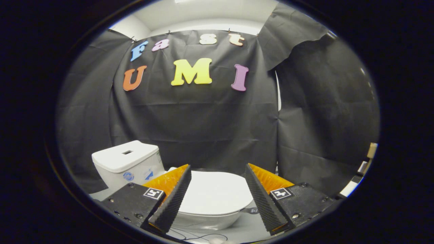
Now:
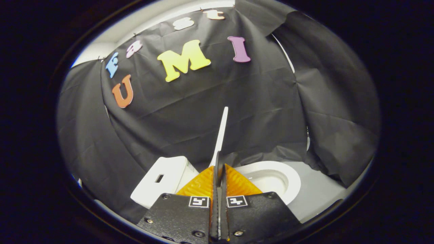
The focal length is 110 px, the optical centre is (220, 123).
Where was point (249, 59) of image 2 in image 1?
[244, 89]
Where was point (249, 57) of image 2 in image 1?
[245, 88]
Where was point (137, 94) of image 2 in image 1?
[142, 85]
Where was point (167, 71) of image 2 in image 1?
[175, 76]
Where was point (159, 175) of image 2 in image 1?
[129, 150]
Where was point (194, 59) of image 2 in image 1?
[200, 74]
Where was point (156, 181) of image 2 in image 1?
[124, 153]
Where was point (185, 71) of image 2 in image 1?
[189, 82]
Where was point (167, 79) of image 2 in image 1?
[172, 83]
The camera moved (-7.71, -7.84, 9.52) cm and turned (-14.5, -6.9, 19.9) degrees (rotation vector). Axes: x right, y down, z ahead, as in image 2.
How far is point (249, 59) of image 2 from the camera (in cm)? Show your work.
Match in image 1: (244, 89)
Lens distortion: too large to triangulate
Depth ~ 73.2 cm
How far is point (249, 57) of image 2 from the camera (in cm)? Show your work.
Match in image 1: (245, 88)
Lens distortion: too large to triangulate
Depth ~ 73.1 cm
